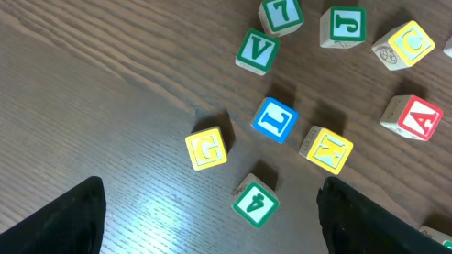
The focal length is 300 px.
(1) After rotating this photo by 360 degrees, is the yellow block at pixel [205, 148] to the left or right of the cube at pixel [279, 11]?
Solution: left
(2) If the yellow block at pixel [205, 148] is going to bump into the cube at pixel [279, 11] by moving sideways, it has to move which way in the picture, left or right?
Solution: right
